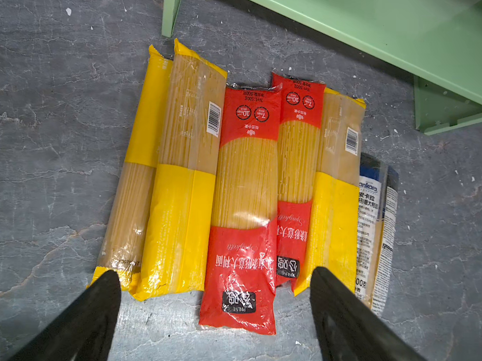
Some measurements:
In this picture, the long yellow plastic spaghetti bag located at (178, 225) is left of the gripper or right?
Left.
Does the red pack located at (239, 295) lie on the left-hand or right-hand side of the gripper?
Right.
Does the TCP fall short of the red pack located at (239, 295) after 46 mm along its heading? True or false?
True.
how far in front of the tool tip is the long yellow plastic spaghetti bag located at (178, 225), along the approach
(in mm)
Around 128 mm.
